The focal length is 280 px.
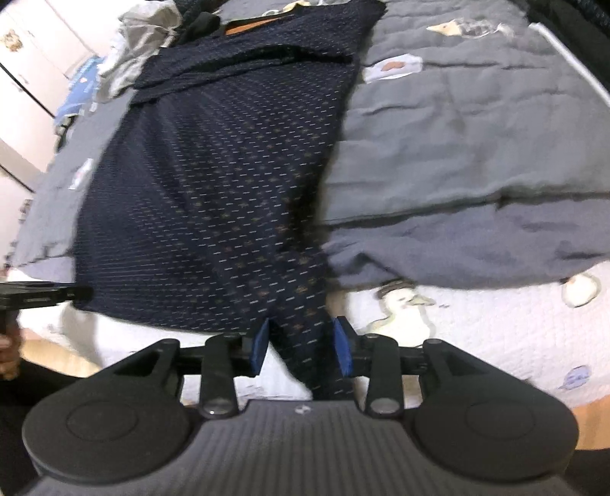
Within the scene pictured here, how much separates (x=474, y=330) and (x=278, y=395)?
14.1 centimetres

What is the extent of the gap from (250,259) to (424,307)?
124mm

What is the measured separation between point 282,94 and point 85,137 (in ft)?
2.018

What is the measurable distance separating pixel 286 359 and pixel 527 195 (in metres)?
0.203

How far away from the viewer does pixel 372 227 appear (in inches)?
7.95

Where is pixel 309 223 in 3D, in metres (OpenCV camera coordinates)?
(0.005, -0.024, 0.211)

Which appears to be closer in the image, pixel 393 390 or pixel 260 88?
pixel 393 390

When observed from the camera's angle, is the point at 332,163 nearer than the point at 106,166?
Yes

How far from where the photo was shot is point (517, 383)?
0.053 metres

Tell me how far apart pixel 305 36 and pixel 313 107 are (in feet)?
0.498

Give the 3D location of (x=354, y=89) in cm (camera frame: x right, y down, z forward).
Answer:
(5.0, -16.1, 23.6)

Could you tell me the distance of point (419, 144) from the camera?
19.7 cm

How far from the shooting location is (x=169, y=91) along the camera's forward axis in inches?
14.53

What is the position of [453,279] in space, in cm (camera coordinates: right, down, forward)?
(10.2, 1.5, 17.1)

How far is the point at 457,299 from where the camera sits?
0.169 m

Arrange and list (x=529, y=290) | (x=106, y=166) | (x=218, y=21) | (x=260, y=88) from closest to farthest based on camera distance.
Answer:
1. (x=529, y=290)
2. (x=260, y=88)
3. (x=106, y=166)
4. (x=218, y=21)

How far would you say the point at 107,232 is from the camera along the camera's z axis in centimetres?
27.5

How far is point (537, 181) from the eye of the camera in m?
0.151

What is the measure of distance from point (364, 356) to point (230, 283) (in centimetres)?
12.6

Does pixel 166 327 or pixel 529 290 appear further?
pixel 166 327

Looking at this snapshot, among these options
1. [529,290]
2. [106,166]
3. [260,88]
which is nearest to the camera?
[529,290]

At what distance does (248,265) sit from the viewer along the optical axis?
0.635ft

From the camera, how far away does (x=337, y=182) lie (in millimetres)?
211
